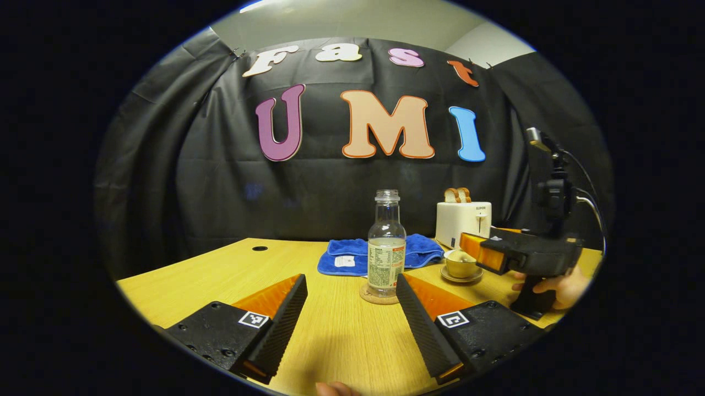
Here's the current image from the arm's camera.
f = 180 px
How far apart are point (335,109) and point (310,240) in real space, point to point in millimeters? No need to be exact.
588
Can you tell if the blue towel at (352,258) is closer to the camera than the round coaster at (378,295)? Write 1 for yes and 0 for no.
0
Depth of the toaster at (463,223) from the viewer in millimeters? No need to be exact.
413
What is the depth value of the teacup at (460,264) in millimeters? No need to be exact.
267
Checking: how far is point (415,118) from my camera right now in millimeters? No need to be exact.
574
